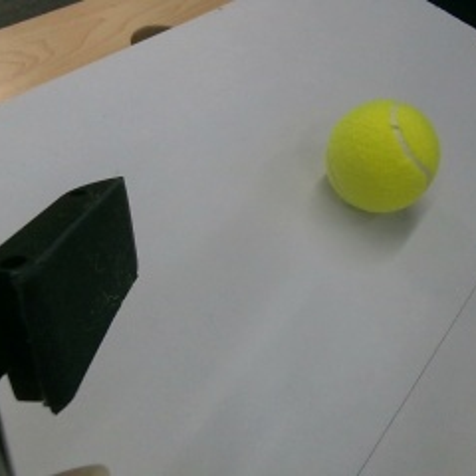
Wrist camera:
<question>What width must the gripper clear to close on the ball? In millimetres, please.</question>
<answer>Edge to edge, the ball spans 63 mm.</answer>
